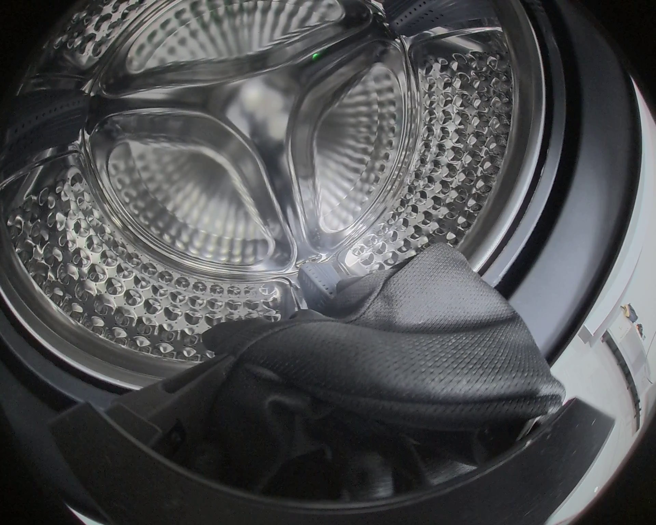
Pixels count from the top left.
[request] What's the distance from my viewpoint to the surface at [280, 159]?
Options: 293 mm | 207 mm
[reply] 207 mm
[request] How far away from the viewer does the steel drum seen at [205, 191] sit?
Options: 56 mm | 198 mm | 372 mm | 105 mm
[reply] 198 mm
[request] Depth to the surface at [186, 129], please.
Options: 144 mm | 98 mm | 67 mm | 211 mm
[reply] 144 mm
[request] Which of the surface at [248, 123] and the surface at [353, 136] is at the greater distance from the camera?
Options: the surface at [248, 123] | the surface at [353, 136]
[reply] the surface at [353, 136]
[request] Order the surface at [281, 226] and the surface at [194, 137] by distance to the camera: which is closest?
Options: the surface at [194, 137] | the surface at [281, 226]
[reply] the surface at [194, 137]
[request] Guess how far the surface at [241, 111] is from the lens.
Options: 334 mm | 713 mm | 156 mm
[reply] 156 mm
